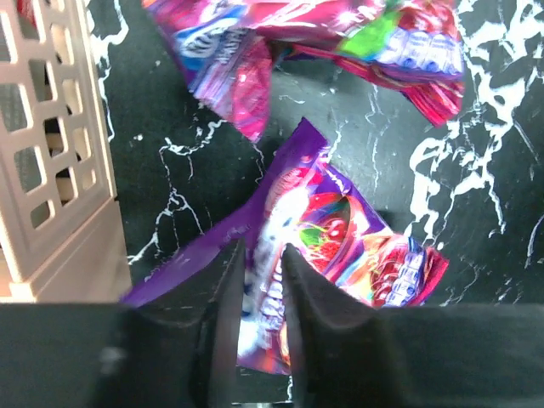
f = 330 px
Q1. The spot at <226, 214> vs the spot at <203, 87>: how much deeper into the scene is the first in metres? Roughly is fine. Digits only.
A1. 0.07

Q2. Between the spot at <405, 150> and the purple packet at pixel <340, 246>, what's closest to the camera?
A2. purple packet at pixel <340, 246>

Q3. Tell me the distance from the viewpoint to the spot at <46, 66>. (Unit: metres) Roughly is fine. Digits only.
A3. 0.12

